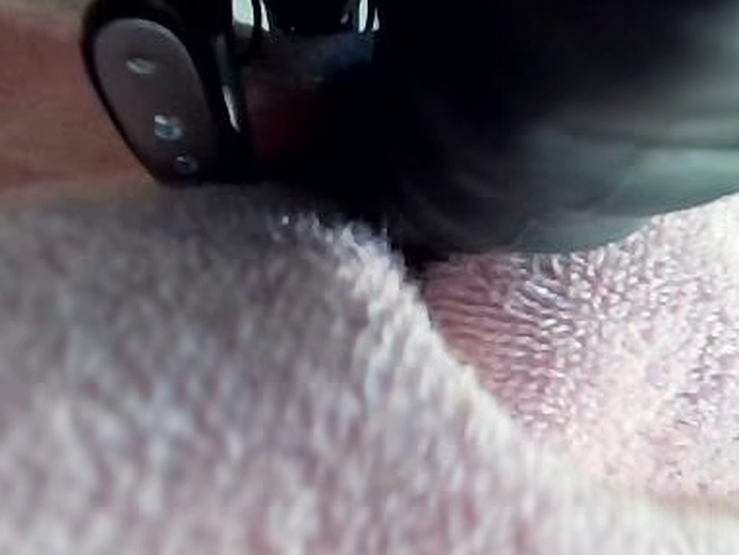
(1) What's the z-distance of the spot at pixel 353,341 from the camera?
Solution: 10.0 cm
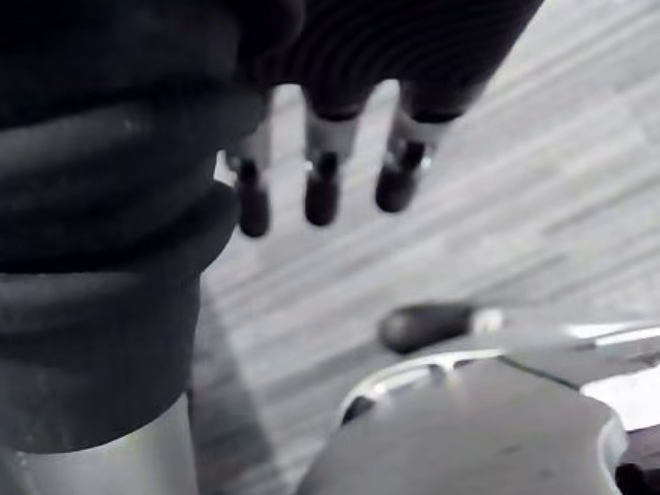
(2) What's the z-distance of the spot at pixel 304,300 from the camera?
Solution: 61.4 cm
